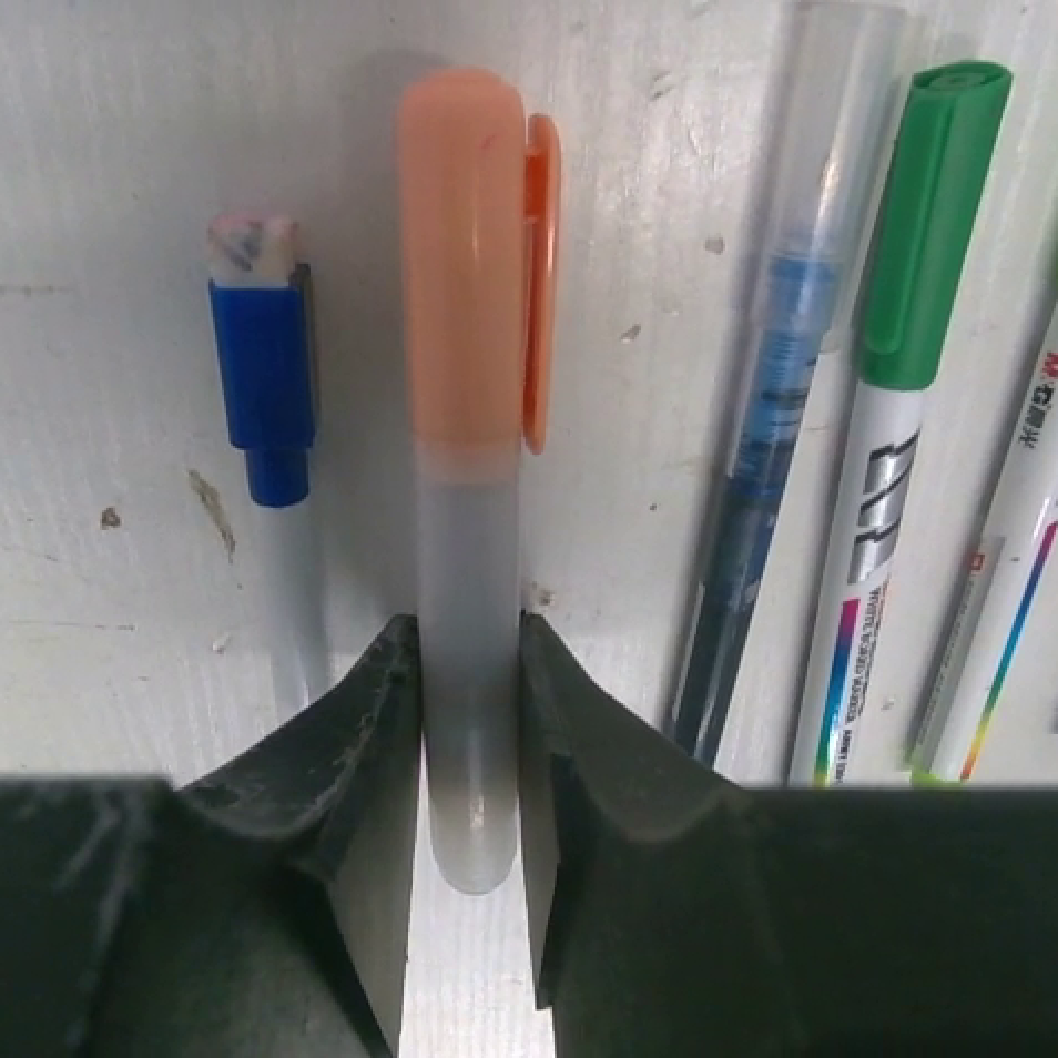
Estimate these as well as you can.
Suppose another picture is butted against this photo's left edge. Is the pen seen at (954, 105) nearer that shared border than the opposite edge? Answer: no
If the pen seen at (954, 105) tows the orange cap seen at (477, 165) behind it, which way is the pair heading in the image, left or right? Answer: right
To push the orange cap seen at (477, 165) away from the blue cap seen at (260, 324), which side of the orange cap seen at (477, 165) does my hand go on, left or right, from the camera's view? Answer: left
